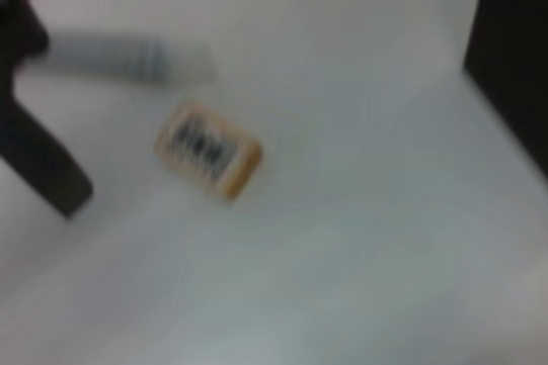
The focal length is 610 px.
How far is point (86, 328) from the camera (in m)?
0.22
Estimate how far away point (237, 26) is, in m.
0.23
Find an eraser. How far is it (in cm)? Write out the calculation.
Pixel: (204, 147)
Edges: (165, 123), (250, 176)
Span in the image = sqrt((250 - 165)^2 + (176 - 123)^2) = 100 px
Physical span: about 3.5 cm
Depth = focal length * physical span / span in the image = 610 * 3.5 / 100 = 21.4 cm
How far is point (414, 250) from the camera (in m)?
0.21
